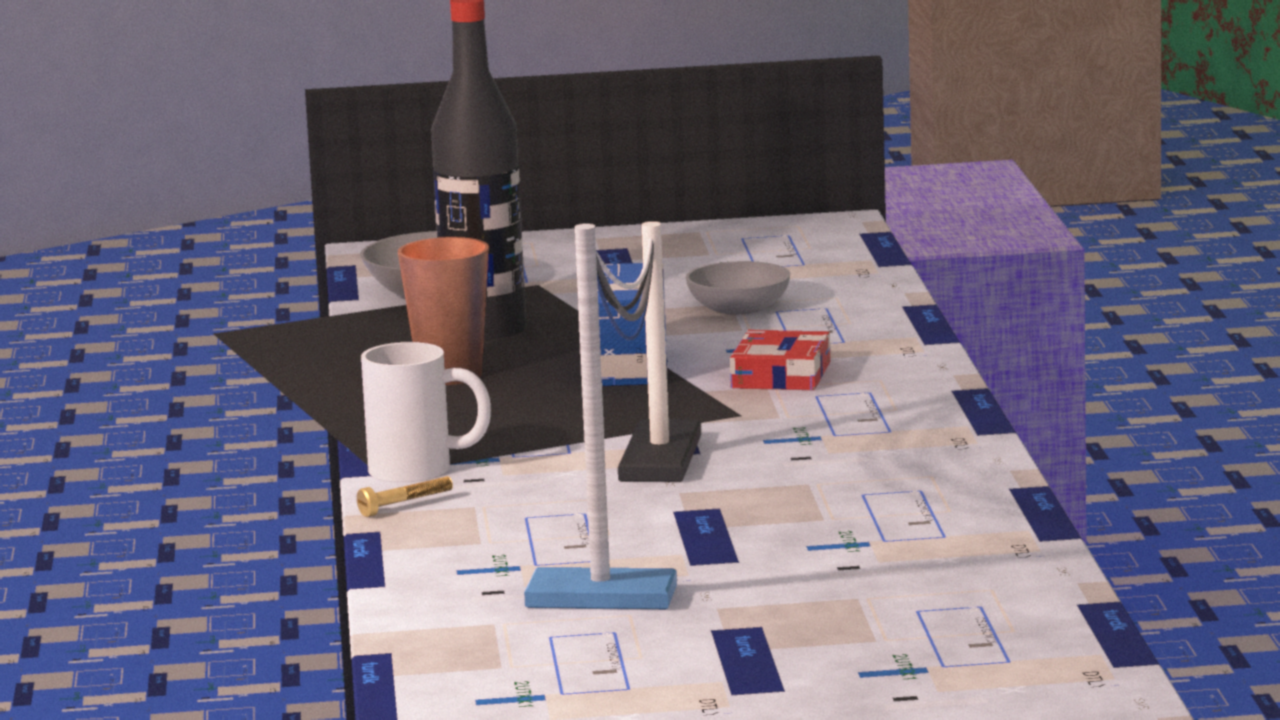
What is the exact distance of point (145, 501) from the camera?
5170 mm

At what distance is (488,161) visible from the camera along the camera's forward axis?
3.413m

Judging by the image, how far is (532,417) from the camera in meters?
3.232

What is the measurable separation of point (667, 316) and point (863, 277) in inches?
8.33

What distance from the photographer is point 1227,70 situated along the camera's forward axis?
7087 millimetres

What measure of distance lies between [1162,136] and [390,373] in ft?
13.214

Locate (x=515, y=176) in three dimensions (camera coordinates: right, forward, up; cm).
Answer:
(-11.0, 343.9, 16.3)

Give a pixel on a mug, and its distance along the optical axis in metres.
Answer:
(413, 411), 3.067 metres

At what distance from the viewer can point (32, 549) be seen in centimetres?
500.1

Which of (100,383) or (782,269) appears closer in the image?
(782,269)

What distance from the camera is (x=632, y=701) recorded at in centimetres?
261.5

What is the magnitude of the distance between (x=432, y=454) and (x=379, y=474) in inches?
1.81

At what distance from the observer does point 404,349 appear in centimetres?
311.6

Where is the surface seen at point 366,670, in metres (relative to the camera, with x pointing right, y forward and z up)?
(-0.190, 2.690, -0.215)

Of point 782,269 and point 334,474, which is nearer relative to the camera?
point 782,269

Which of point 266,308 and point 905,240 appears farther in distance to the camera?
point 266,308

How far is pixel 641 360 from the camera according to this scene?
3.302 metres

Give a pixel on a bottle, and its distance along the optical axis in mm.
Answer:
[480,170], 3414 mm

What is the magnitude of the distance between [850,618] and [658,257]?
42.8 cm
